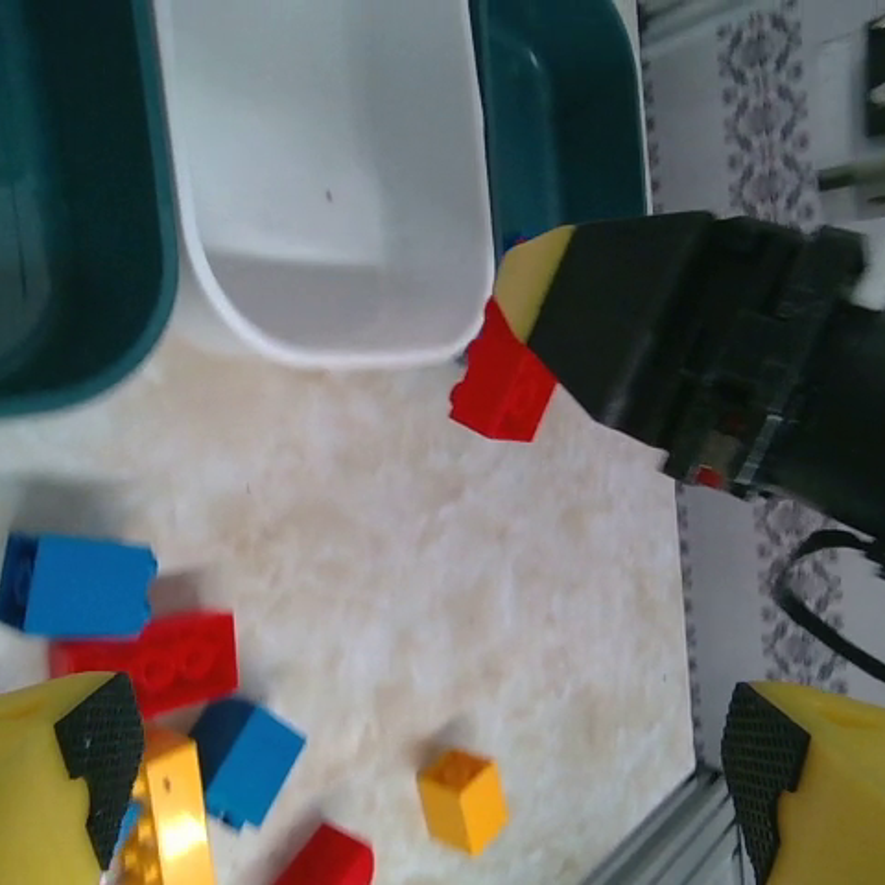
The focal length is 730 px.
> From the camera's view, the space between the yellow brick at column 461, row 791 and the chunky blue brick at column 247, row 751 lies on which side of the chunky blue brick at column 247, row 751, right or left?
Right.
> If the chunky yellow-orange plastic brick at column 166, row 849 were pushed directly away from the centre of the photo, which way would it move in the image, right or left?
Left.
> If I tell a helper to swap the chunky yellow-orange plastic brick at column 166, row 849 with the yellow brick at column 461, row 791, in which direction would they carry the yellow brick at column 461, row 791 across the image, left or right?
Left.
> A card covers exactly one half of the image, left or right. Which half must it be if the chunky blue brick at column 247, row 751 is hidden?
Left.
